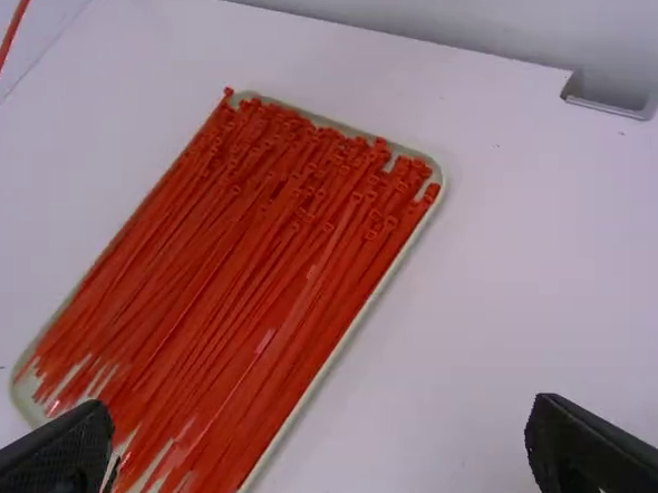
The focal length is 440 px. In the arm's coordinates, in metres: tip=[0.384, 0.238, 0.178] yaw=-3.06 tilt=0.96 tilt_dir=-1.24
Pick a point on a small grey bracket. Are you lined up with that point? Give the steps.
Small grey bracket: pixel (570, 92)
Going straight down, the gripper lands at: (434, 459)
Gap right in the image ≈ 0.140 m
Gap up in the image ≈ 0.266 m
Image right, in the arm's axes = (cos(yaw), sin(yaw)) = (cos(-3.06), sin(-3.06)) = (-0.997, -0.082)
Image up, in the arm's axes = (-sin(yaw), cos(yaw)) = (0.082, -0.997)
Move = gap right × image right + gap up × image up = 0.140 × (-0.997, -0.082) + 0.266 × (0.082, -0.997) = (-0.118, -0.277) m
Goal = tip + move = (0.384, 0.238) + (-0.118, -0.277) = (0.266, -0.039) m
Length of the move = √((-0.118)² + (-0.277)²) = 0.301 m
Lined up (within 0.02 m)? 0.301 ≥ 0.02, so no
